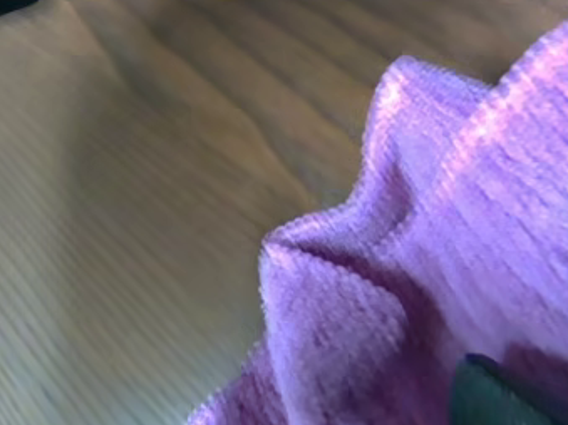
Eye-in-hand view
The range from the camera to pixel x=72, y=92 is 19.6 centimeters.
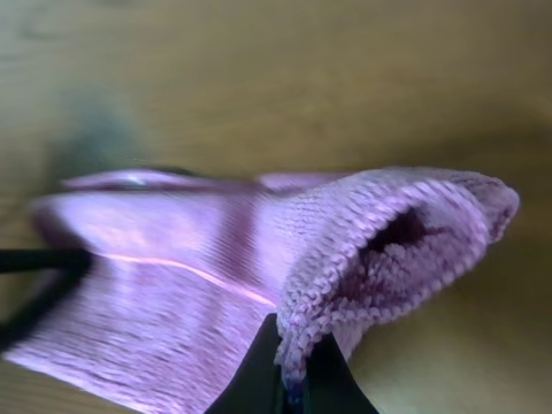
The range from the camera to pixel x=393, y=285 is 9.9 centimeters.
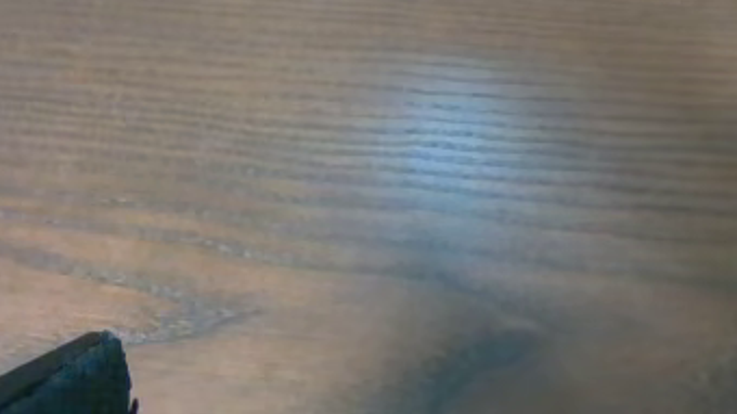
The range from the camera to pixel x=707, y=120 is 21.7 centimeters.
